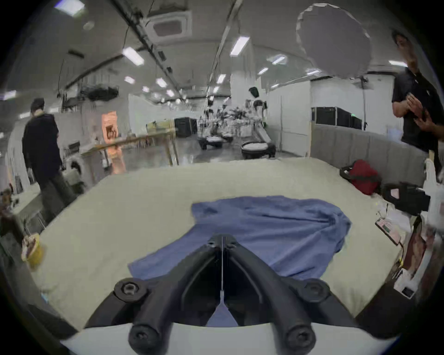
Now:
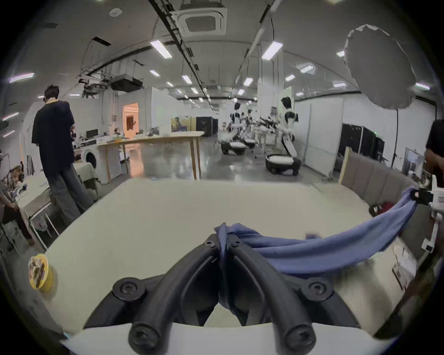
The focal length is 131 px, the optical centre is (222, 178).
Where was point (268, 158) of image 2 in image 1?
[243, 146]
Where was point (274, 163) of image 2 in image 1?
[248, 150]
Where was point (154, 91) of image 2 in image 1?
[131, 98]
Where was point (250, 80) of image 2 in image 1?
[223, 76]
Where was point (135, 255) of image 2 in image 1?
[111, 219]
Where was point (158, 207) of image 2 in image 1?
[133, 187]
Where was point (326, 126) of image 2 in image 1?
[297, 110]
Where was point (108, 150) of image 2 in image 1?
[91, 158]
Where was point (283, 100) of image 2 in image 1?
[250, 90]
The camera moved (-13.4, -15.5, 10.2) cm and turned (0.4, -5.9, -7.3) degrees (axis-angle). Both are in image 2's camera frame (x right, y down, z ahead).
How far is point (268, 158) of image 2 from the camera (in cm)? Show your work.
Match in image 1: (243, 146)
Lens distortion: small
Corrected for the turn = (243, 146) rotated by (-0.4, 5.9, 7.3) degrees = (261, 150)
Shift in y = 150 - 158 = -8 px, too small to triangulate
Estimated depth ~ 245.5 cm
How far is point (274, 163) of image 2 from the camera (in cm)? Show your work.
Match in image 1: (248, 150)
Lens distortion: small
Corrected for the turn = (248, 150) rotated by (-0.4, 5.9, 7.3) degrees = (266, 155)
Shift in x = 266 - 274 = -8 px, too small to triangulate
Estimated depth ~ 232.7 cm
